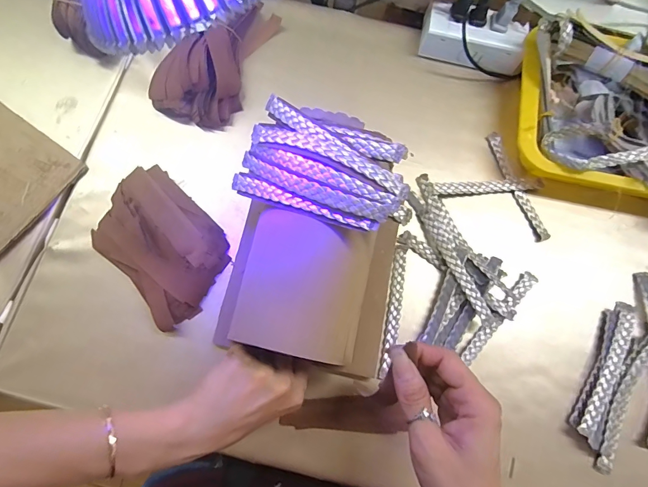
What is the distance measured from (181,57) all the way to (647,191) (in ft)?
1.660

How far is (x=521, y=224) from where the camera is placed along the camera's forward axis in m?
0.422

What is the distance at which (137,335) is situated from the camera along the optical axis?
1.187ft

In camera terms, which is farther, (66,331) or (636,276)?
(636,276)

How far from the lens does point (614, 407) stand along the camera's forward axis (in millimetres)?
366

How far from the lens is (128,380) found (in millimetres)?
349

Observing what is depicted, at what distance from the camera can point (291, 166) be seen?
0.926 feet

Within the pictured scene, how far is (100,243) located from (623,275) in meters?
0.558

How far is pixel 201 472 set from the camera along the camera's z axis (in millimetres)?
378

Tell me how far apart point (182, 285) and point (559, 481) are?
0.397 m

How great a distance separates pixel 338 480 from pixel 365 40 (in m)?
0.494

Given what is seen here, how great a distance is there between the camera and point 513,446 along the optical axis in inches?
14.11

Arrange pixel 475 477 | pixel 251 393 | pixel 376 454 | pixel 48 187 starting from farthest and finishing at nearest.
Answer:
pixel 48 187, pixel 376 454, pixel 251 393, pixel 475 477

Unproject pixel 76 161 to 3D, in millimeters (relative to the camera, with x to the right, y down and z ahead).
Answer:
(-274, -91, 394)

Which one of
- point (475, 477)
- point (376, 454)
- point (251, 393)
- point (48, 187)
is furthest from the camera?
point (48, 187)

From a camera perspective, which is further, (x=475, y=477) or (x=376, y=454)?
(x=376, y=454)

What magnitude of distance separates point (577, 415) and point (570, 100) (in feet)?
1.125

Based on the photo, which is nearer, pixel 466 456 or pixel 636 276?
pixel 466 456

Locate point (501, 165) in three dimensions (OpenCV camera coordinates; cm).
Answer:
(20.4, -9.0, 43.1)

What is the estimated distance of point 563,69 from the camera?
45.6 cm

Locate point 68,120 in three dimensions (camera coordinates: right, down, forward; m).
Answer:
(-0.299, -0.144, 0.415)

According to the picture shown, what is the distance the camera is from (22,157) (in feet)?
1.269

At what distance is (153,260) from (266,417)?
0.591ft
